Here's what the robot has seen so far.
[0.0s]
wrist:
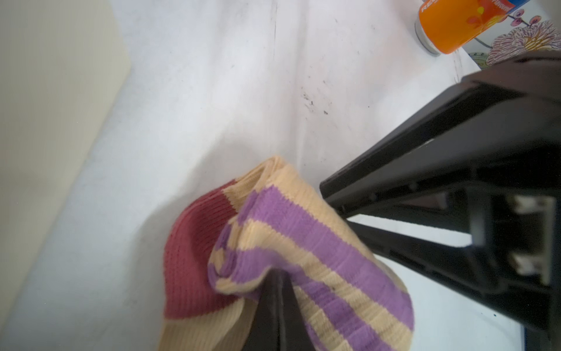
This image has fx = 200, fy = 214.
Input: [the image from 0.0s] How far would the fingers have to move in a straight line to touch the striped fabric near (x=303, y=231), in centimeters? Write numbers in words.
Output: three centimetres
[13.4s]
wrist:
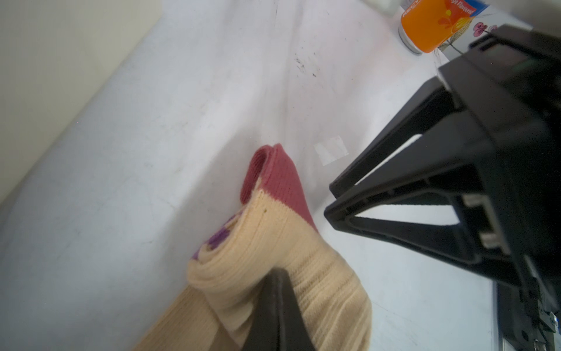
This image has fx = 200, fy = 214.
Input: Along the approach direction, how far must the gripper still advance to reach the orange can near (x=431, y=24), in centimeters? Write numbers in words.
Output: twenty-three centimetres
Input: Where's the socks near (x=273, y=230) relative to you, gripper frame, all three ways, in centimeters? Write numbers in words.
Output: left: zero centimetres; up: three centimetres; forward: zero centimetres
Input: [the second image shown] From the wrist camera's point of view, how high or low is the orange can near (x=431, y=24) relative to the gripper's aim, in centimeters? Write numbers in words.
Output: up: thirteen centimetres
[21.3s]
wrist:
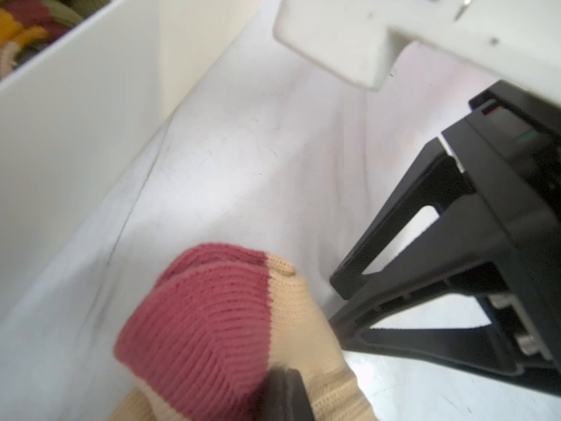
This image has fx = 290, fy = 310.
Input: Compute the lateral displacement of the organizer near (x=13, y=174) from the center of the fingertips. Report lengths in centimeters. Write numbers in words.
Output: left: seven centimetres
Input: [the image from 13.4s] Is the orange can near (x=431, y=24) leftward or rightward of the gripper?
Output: right
